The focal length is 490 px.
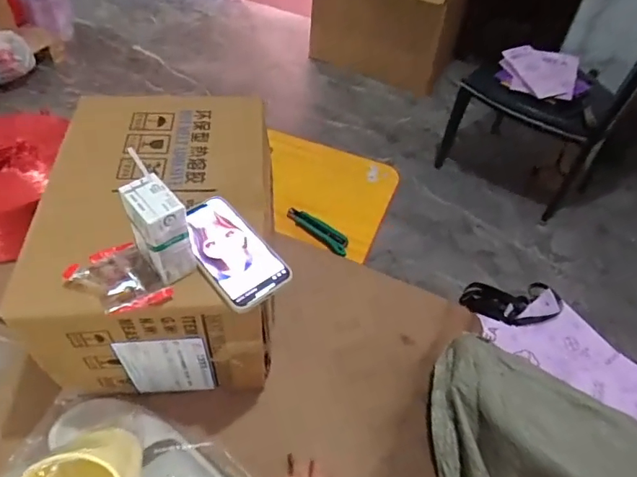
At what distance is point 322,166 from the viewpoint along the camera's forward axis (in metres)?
1.070

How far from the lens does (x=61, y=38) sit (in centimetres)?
209.0

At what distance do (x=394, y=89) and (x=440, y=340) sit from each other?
4.904 feet

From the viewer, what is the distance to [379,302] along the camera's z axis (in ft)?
2.764

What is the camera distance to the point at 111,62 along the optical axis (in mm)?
2221

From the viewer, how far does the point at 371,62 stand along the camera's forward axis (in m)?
2.042

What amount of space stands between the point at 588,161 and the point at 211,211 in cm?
137.5

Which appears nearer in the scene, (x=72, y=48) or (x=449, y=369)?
(x=449, y=369)

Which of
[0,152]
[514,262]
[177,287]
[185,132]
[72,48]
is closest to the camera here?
[177,287]

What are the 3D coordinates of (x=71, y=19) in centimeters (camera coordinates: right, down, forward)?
(-109.8, -97.5, 217.1)

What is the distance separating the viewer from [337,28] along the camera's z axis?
2.032 metres

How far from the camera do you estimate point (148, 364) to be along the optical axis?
618 millimetres

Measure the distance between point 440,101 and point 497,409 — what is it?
1.467 meters

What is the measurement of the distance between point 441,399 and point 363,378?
11.8cm

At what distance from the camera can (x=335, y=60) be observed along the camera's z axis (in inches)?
83.61

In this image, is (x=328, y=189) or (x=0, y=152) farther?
(x=328, y=189)

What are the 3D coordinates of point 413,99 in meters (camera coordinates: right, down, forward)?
(0.387, -0.568, 1.991)

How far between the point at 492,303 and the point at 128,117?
2.480ft

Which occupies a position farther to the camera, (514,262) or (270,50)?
(270,50)

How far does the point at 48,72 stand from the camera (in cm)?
205.7

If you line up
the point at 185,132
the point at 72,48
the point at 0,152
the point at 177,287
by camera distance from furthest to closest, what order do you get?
1. the point at 72,48
2. the point at 0,152
3. the point at 185,132
4. the point at 177,287

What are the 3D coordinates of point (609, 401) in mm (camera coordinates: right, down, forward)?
(484, 272, 821)

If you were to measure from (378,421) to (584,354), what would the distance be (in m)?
0.445
